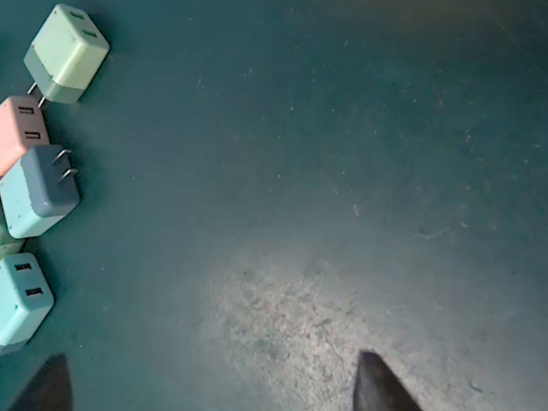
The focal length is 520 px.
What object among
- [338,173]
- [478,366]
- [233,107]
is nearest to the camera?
[478,366]

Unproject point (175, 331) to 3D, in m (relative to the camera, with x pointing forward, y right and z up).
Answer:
(0.289, -0.054, -0.060)

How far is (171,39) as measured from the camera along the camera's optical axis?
28.4 centimetres

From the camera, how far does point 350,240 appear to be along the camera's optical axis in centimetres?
24.1

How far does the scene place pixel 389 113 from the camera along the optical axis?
0.230 meters

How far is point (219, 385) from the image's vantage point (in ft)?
0.909

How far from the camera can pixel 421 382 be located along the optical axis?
231mm

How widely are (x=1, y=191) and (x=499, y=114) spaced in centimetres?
28.8

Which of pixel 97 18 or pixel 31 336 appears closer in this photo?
pixel 97 18

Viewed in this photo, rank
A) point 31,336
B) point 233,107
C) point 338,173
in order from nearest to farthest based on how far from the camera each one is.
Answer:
point 338,173 → point 233,107 → point 31,336

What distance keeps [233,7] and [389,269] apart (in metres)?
0.142

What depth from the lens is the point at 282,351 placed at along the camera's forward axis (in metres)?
0.260

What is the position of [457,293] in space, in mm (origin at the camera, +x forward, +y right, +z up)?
(222, 69, -29)

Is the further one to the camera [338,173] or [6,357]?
[6,357]

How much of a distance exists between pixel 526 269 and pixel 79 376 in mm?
250

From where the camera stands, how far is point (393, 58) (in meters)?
0.227

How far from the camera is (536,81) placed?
0.204m

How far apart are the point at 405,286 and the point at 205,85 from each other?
5.24 inches

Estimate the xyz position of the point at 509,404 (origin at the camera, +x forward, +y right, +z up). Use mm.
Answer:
(217, 82, -63)

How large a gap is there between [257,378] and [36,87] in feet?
0.753

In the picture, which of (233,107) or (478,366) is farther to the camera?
(233,107)

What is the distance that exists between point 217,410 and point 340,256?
0.326 feet

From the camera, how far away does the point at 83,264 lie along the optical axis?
32.2 centimetres
